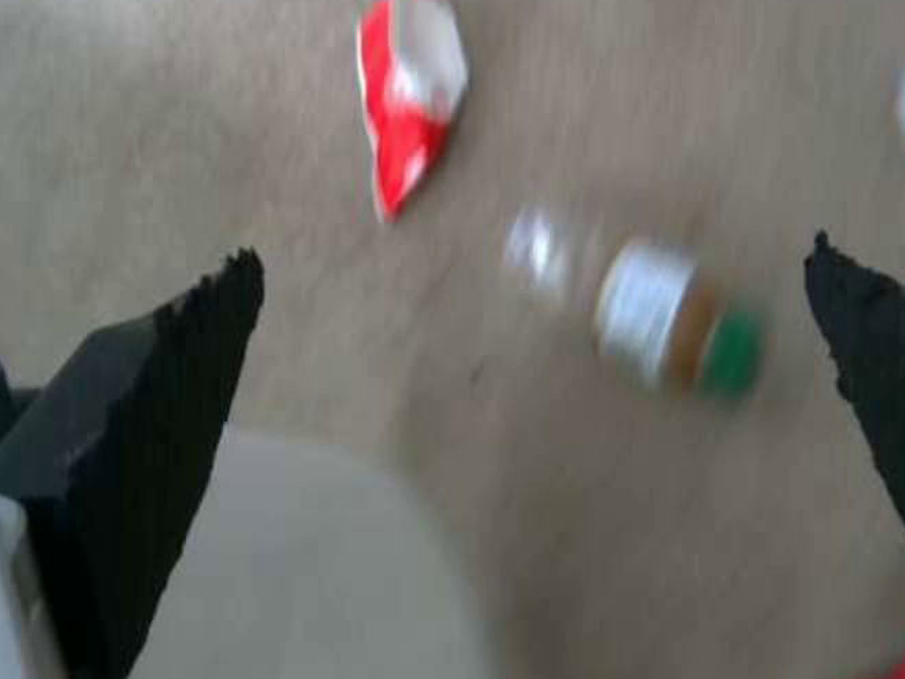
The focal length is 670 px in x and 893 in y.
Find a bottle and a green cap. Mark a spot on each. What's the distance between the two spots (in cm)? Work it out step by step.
Bottle: at (656, 314), depth ≈ 38.7 cm
Green cap: at (729, 365), depth ≈ 37.8 cm
Difference across the image ≈ 4.4 cm
Depth difference = 38.7 - 37.8 = 0.9 cm
Distance = √(difference across the image² + depth difference²) = √(4.4² + 0.9²) = 4.5 cm
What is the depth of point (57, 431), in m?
0.080
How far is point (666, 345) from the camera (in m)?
0.386
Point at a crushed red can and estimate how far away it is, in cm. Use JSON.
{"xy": [408, 39], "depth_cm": 53.4}
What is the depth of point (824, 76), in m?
0.402
